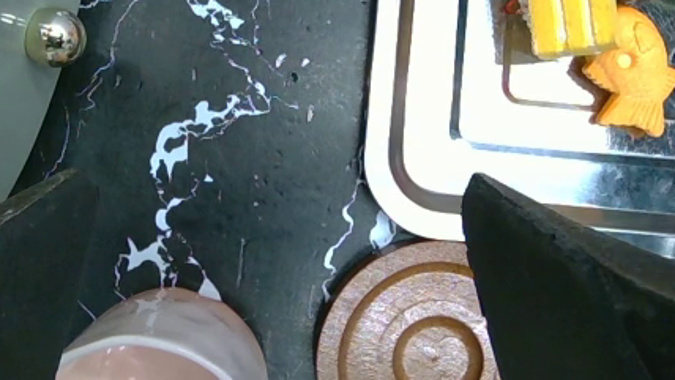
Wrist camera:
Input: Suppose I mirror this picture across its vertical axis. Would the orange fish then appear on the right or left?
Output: Left.
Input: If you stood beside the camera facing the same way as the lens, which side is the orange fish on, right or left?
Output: Right.
